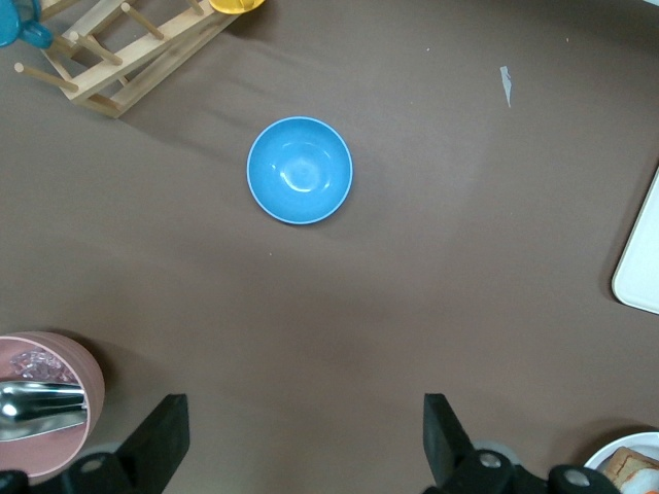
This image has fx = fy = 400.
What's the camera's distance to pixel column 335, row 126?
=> 54.6 centimetres
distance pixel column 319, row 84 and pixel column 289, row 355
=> 38.8 centimetres
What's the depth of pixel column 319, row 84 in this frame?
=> 53.8 centimetres
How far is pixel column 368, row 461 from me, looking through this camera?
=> 61.7 centimetres
